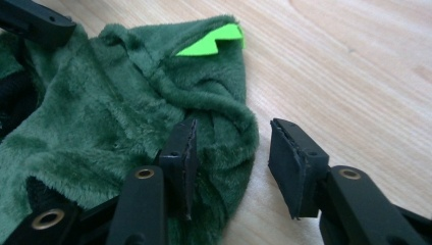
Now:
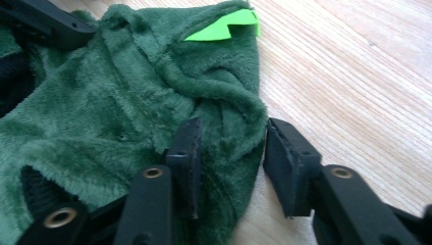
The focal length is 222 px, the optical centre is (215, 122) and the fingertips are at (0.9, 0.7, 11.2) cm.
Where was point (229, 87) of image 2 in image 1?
[219, 98]
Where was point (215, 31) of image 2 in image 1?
[203, 46]
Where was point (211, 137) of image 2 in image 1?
[202, 143]
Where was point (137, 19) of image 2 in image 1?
[131, 38]
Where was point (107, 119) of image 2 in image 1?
[103, 130]
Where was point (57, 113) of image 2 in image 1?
[57, 127]
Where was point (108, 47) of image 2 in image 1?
[102, 59]
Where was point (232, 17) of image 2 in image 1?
[219, 33]
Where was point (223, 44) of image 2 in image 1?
[212, 58]
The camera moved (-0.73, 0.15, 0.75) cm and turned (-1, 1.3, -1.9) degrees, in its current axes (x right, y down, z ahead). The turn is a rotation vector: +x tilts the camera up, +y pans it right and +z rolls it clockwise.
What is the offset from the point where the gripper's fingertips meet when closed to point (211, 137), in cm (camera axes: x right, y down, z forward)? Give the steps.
In image 1: (202, 143)
Lens distortion: small
Without the rotation = (202, 143) rotated by (1, -1.3, 1.9) degrees = (196, 139)
Shift in x = 196 - 211 = -15 px
Pixels from centre = 196 - 215 = -19 px
Depth = (focal length * move right - pixels from centre * move ahead) / shift = (222 * (-0.73) - (-19) * 0.75) / (-15) = (-162.06 - (-14.25)) / (-15) = -147.81 / (-15) = 9.9 cm
Right of the camera = (x - centre x) * depth / focal length = (211 - 215) * 9.9 / 222 = -0.2 cm
Down from the camera = (y - centre y) * depth / focal length = (137 - 122) * 9.9 / 222 = 0.7 cm
Offset = (right, down, depth) - fingertips = (-0.2, 0.7, 9.9) - (0.9, 0.7, 11.2) = (-1.1, 0.0, -1.3) cm
Between the fingers? yes
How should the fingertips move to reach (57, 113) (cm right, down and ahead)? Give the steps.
In image 1: (57, 127)
Lens distortion: small
Without the rotation = (57, 127) rotated by (1, -1.3, 1.9) degrees = (49, 118)
Shift in x = 49 - 57 = -8 px, too small to triangulate
Depth by eye ~ 9.5 cm
Right of the camera = (x - centre x) * depth / focal length = (57 - 215) * 9.5 / 222 = -6.8 cm
Down from the camera = (y - centre y) * depth / focal length = (113 - 122) * 9.5 / 222 = -0.4 cm
Offset = (right, down, depth) - fingertips = (-6.8, -0.4, 9.5) - (0.9, 0.7, 11.2) = (-7.7, -1.1, -1.7) cm
Between the fingers? no
